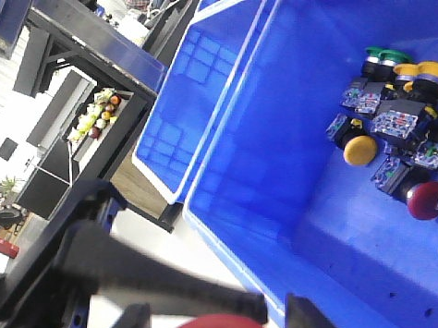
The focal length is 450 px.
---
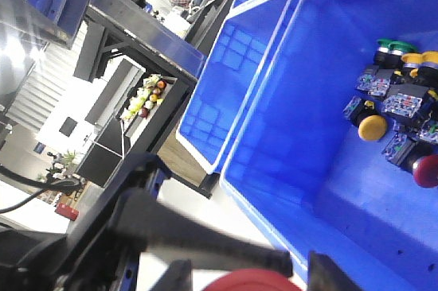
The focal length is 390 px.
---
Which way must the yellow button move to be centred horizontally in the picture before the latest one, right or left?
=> left
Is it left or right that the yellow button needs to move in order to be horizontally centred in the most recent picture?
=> left
